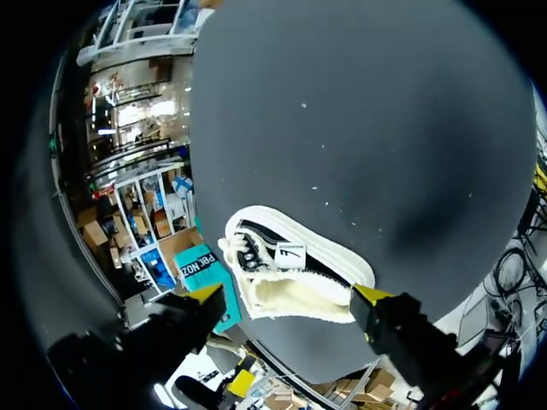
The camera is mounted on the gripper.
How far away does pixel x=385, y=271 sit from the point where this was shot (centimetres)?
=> around 17.1 cm
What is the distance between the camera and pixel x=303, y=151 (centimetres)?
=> around 19.9 cm
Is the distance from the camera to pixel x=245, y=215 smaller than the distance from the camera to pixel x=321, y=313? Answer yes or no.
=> no
